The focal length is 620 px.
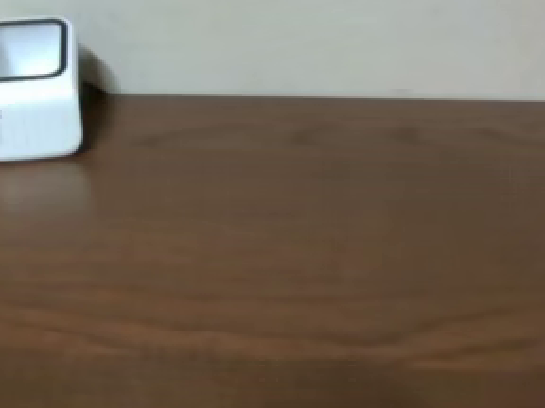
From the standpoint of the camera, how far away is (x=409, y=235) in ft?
1.37

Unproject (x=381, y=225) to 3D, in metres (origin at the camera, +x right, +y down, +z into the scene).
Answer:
(0.074, 0.015, 0.425)

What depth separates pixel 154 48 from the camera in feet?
1.93

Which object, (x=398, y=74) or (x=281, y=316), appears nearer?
(x=281, y=316)

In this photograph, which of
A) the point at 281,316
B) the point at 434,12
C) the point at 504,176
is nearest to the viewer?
the point at 281,316

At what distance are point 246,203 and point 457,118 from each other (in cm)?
23.8

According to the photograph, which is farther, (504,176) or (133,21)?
(133,21)

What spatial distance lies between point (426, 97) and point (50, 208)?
0.37 metres

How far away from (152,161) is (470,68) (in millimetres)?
311

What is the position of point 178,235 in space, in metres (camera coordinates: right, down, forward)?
(-0.064, 0.021, 0.414)

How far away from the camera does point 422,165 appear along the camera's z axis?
1.630 feet

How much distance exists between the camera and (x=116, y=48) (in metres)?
0.59

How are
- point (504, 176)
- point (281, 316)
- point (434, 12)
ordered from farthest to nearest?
point (434, 12) > point (504, 176) > point (281, 316)

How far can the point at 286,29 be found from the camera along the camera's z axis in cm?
57.2

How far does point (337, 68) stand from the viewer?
0.59 metres

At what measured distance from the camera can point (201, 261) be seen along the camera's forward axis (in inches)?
15.37

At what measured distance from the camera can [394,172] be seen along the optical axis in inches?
19.21

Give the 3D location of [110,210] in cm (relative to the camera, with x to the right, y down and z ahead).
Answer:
(-11.7, 0.5, 43.7)

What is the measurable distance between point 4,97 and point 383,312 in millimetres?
328

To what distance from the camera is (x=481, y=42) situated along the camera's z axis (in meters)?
0.57

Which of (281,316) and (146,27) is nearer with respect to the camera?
(281,316)

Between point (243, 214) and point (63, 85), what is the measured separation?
182 mm

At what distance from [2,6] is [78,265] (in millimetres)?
325
